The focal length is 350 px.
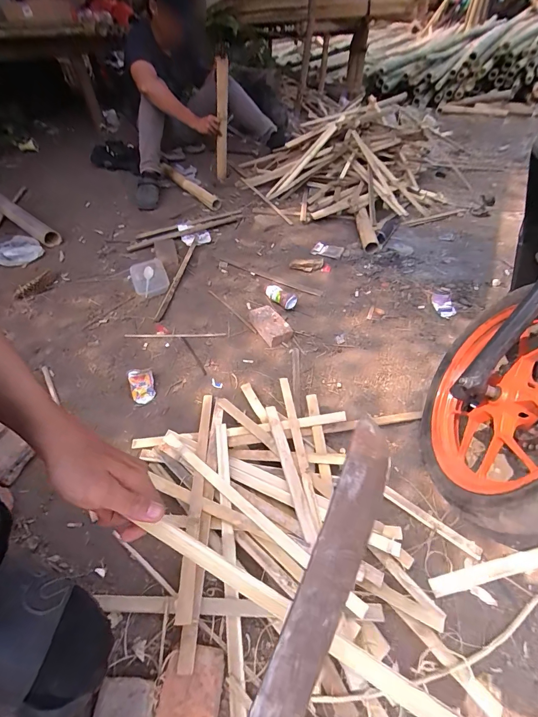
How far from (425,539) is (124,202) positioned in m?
1.98

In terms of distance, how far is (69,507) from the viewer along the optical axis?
760 mm

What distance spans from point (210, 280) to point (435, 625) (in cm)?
120.4

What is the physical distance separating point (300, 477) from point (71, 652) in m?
0.47

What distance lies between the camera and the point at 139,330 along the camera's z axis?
1.18m

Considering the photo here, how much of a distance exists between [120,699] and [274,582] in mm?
277

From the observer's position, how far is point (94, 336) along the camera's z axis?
115.1 cm

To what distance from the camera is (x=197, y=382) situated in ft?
3.30

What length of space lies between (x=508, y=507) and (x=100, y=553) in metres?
0.75

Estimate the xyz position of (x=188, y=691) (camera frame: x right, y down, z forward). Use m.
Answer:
(-0.122, 0.508, 0.533)

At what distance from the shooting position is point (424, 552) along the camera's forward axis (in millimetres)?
713

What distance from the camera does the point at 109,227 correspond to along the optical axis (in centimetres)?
170.5

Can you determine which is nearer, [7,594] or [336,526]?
[336,526]

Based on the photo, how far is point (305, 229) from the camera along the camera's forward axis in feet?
5.29

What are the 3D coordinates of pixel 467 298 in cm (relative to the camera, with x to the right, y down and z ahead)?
(70.9, -21.5, 125.3)

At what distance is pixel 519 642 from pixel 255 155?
2468 millimetres

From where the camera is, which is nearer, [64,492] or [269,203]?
[64,492]

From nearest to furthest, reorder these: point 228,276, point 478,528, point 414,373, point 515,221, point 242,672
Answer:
1. point 242,672
2. point 478,528
3. point 414,373
4. point 228,276
5. point 515,221

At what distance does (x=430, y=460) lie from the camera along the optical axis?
0.80 meters

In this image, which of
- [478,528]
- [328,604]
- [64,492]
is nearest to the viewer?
[328,604]

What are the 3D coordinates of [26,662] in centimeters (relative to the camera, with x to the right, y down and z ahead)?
(-24.5, 30.6, 35.2)

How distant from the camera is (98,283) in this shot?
138.8cm

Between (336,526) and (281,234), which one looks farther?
(281,234)
